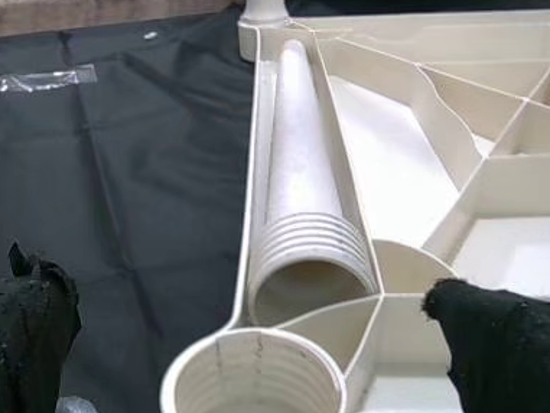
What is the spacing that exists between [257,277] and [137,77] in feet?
1.290

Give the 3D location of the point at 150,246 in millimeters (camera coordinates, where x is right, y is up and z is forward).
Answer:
(-65, -21, 305)

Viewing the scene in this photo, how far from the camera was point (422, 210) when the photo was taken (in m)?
0.334

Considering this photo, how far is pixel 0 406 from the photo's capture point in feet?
0.227

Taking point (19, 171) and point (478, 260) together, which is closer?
point (478, 260)

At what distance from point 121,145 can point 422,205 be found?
0.705ft

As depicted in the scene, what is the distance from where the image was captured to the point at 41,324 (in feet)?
0.276

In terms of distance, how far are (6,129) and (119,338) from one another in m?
0.275

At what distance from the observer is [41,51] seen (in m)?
0.651

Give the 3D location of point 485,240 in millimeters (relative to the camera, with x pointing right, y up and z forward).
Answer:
(106, -17, 308)

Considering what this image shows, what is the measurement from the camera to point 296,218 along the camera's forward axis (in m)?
0.237

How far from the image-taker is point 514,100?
1.291ft

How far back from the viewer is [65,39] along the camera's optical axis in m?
0.697

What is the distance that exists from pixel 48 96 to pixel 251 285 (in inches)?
14.87

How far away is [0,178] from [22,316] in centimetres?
33.2

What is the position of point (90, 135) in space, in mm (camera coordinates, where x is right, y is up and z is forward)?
(-140, 54, 436)

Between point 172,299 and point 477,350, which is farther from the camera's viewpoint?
point 172,299

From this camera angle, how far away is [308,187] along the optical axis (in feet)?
0.871

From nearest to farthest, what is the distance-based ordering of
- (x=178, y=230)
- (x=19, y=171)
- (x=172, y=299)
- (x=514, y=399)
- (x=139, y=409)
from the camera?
1. (x=514, y=399)
2. (x=139, y=409)
3. (x=172, y=299)
4. (x=178, y=230)
5. (x=19, y=171)

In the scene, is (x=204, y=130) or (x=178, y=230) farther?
(x=204, y=130)

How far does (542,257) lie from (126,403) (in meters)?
0.204

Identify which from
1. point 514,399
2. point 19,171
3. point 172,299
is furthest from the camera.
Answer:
point 19,171

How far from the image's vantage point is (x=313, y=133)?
0.329 meters
